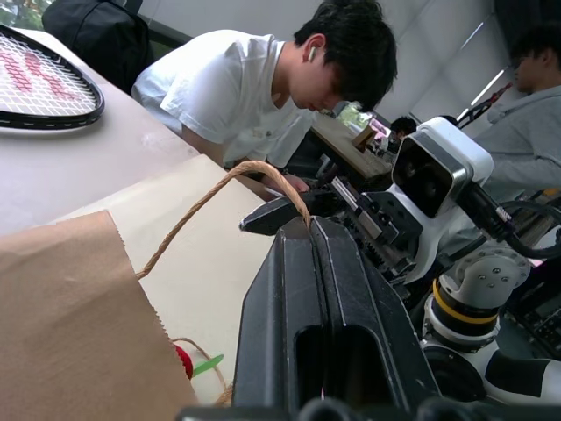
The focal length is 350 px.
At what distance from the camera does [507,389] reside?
326 millimetres

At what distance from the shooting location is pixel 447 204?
19.7 centimetres

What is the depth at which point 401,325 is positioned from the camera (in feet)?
0.206

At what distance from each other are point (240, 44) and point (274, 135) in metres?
0.315

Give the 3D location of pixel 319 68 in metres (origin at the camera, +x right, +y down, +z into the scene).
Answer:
(0.085, -0.323, 0.772)

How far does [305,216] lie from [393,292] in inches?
1.53

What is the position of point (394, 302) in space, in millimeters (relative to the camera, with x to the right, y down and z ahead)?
(22, 17, 66)

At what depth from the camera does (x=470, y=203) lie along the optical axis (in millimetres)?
187

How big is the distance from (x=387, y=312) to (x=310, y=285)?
0.015 m

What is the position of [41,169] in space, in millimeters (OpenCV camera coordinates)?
(-276, -49, 392)

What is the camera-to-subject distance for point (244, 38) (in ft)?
2.573

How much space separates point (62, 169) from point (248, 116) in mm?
533

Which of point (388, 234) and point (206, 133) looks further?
point (206, 133)

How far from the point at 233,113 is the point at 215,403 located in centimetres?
66.6

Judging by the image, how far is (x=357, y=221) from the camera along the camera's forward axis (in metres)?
0.218

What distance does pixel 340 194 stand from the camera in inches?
9.04

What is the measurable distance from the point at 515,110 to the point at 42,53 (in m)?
1.454

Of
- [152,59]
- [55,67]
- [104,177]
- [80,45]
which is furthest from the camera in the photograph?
[152,59]

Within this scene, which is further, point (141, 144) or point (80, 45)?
point (80, 45)

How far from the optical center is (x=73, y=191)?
0.396m

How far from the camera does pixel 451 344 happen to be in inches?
13.27

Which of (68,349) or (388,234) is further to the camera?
(388,234)

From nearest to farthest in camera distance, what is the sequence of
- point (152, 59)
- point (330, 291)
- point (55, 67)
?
point (330, 291), point (55, 67), point (152, 59)
